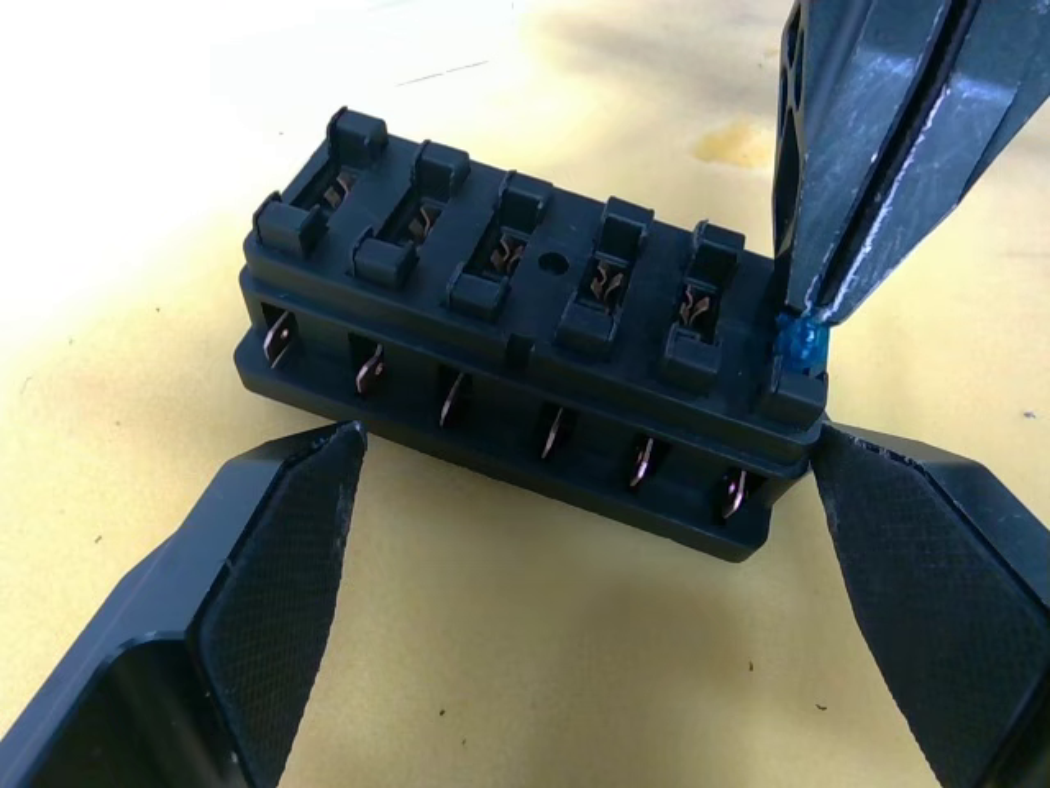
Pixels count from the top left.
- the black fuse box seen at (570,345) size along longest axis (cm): 8.9
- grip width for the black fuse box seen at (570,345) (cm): 5.1
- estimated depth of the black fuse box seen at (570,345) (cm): 9.5
